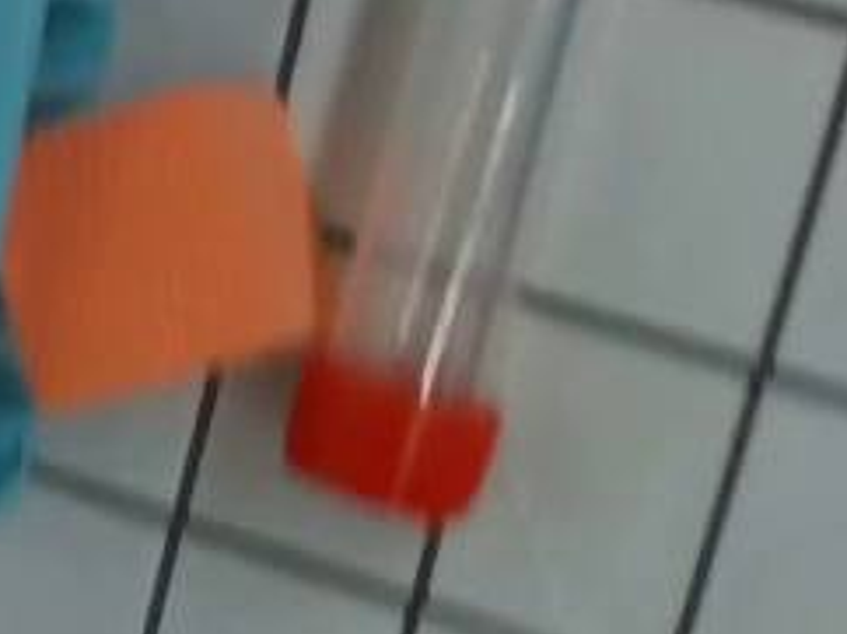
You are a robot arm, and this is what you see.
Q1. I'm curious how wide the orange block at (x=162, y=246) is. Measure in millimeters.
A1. Around 45 millimeters across.

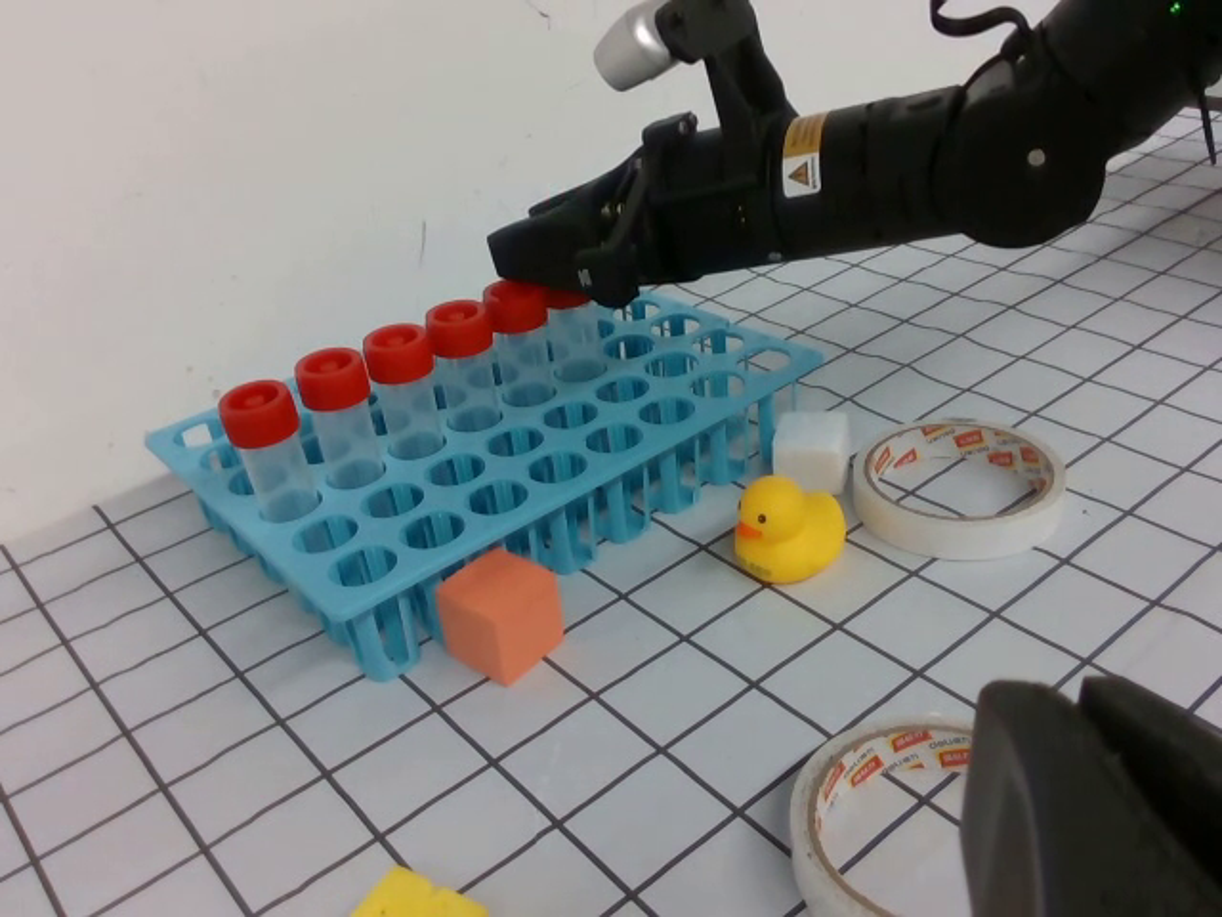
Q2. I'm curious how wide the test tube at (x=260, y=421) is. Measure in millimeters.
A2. Around 23 millimeters across.

